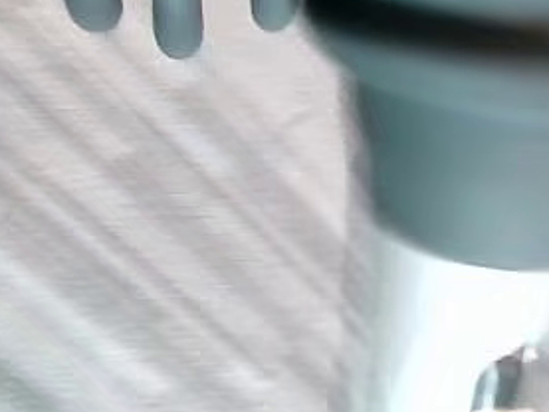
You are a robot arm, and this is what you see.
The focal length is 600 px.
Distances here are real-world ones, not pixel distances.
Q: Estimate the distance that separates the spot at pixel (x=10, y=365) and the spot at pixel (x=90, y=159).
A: Estimated: 21.5 centimetres.
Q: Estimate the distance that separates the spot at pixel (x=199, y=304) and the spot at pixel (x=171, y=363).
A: Estimated: 7.0 centimetres.
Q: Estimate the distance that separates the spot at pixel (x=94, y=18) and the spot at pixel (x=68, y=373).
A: Estimated: 53.8 centimetres.
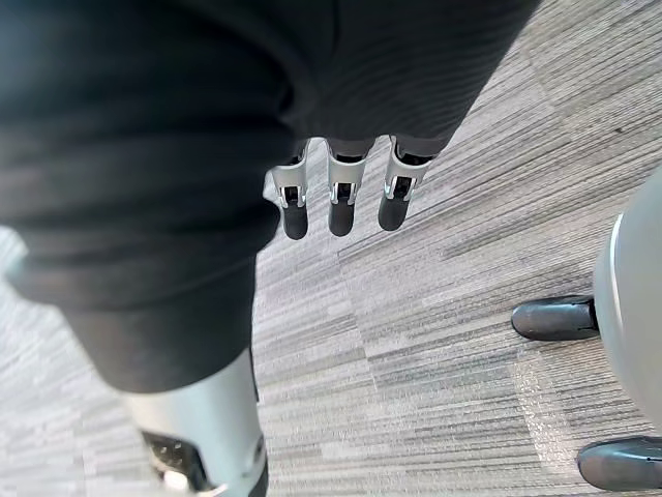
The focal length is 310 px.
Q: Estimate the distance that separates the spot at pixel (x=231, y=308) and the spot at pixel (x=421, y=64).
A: Estimated: 6.5 centimetres.
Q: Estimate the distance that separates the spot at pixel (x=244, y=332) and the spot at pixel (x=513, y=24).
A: Estimated: 8.6 centimetres.
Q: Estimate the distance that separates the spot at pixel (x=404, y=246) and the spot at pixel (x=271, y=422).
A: Estimated: 57.1 centimetres.
